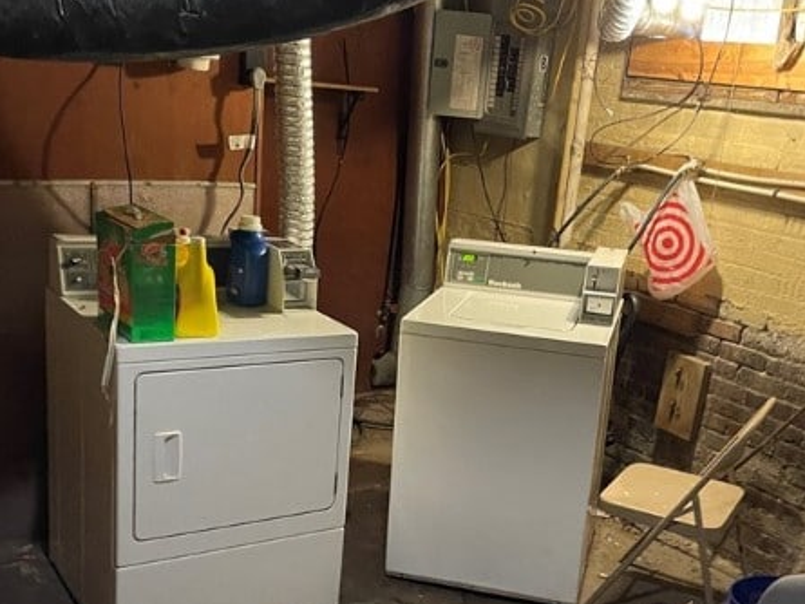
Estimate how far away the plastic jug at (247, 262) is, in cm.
284.0
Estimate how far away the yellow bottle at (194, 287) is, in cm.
247.9
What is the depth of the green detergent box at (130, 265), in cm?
237.3
